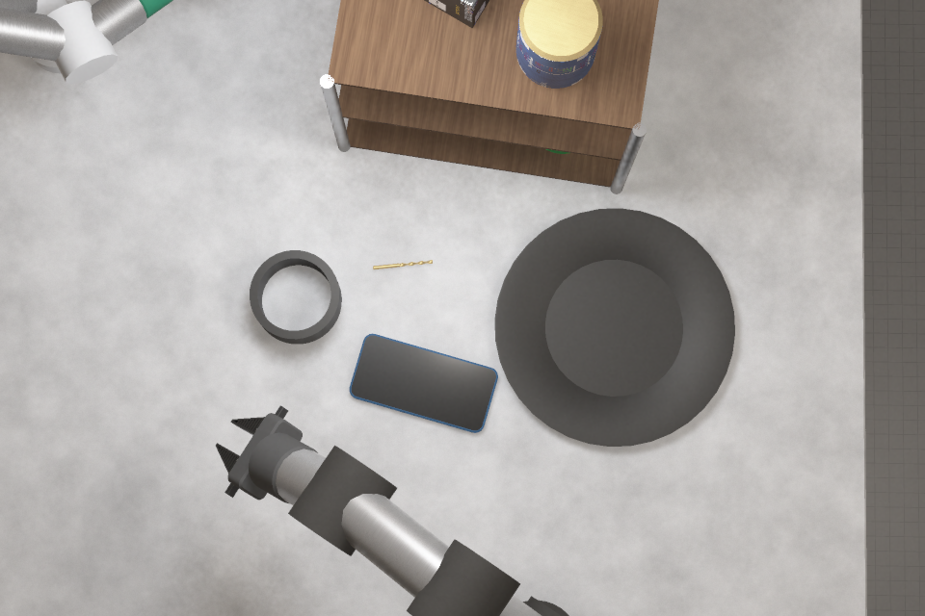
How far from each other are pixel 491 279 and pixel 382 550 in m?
0.473

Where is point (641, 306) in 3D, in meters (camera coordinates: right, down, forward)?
(0.189, -0.002, 2.205)

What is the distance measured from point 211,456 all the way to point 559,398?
1.213 ft

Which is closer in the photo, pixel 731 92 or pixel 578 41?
pixel 578 41

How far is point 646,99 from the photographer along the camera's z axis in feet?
7.343

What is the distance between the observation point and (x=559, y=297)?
2206 millimetres

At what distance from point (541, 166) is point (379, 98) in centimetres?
22.4

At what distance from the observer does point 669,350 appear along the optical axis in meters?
2.199

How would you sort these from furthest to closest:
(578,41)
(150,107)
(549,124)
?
(150,107), (549,124), (578,41)

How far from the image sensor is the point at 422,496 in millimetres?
2183

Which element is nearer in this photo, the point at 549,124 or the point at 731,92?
the point at 549,124

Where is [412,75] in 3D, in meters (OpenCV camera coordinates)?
(-0.046, -0.217, 1.943)

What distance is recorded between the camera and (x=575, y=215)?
2207 mm

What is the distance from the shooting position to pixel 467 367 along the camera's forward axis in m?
2.192

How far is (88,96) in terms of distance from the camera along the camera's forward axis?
223.8 cm

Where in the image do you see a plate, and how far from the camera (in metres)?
(615, 327), 2.202 metres

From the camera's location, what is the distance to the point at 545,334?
2201 mm

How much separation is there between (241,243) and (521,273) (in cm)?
30.0
